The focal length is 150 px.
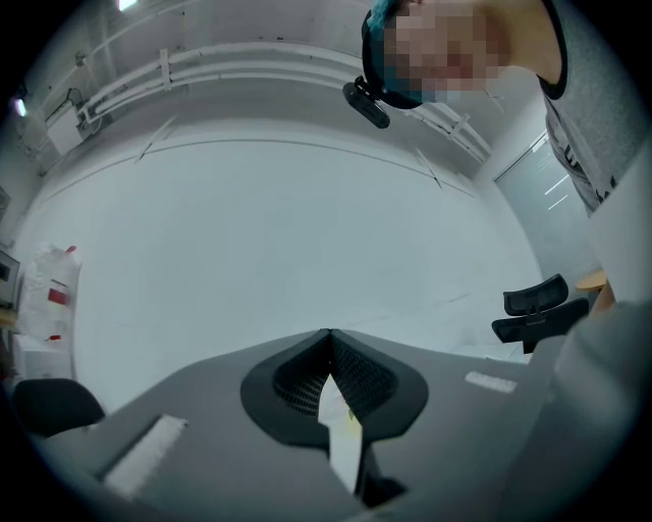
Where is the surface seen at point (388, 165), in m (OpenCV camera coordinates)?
(0.451, -0.684, 0.985)

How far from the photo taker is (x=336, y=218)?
67.3 cm

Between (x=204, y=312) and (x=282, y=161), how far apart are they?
2.591 ft

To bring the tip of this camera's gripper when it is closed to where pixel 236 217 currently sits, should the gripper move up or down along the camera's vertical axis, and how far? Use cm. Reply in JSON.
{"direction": "up", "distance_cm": 21.8}

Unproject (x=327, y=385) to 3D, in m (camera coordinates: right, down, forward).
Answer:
(0.001, 0.412, 0.415)

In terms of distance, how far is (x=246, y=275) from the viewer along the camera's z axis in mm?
486

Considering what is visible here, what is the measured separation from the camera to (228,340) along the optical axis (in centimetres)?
39.6

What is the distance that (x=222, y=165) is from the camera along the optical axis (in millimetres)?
631

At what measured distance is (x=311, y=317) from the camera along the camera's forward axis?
1.619ft

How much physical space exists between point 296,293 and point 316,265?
125 millimetres

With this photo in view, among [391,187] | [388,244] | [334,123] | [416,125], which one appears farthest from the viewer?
[416,125]

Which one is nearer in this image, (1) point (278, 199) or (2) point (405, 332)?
(2) point (405, 332)

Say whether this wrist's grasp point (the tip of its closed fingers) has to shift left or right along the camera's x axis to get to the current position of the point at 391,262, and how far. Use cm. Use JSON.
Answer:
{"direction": "right", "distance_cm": 28.3}

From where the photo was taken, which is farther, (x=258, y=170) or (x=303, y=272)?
(x=258, y=170)

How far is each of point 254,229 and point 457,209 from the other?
1.531 meters

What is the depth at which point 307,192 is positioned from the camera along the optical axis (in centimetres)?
68.9

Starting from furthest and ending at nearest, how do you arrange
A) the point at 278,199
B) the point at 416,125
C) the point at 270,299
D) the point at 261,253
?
the point at 416,125, the point at 278,199, the point at 261,253, the point at 270,299

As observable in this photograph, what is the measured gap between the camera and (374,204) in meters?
0.772

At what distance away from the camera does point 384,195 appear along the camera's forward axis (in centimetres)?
82.8

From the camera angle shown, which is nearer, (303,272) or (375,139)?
(303,272)

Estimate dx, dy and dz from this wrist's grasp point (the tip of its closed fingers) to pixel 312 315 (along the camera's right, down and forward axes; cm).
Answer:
(-5.8, 13.8, 38.7)

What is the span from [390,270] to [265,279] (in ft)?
1.674

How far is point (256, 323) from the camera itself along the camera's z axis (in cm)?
44.0

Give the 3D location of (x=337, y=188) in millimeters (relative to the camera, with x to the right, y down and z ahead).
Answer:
(54, -365, 751)

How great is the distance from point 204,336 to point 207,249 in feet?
0.994

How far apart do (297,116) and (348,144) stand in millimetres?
598

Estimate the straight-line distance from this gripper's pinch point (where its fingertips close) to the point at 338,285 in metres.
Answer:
0.454
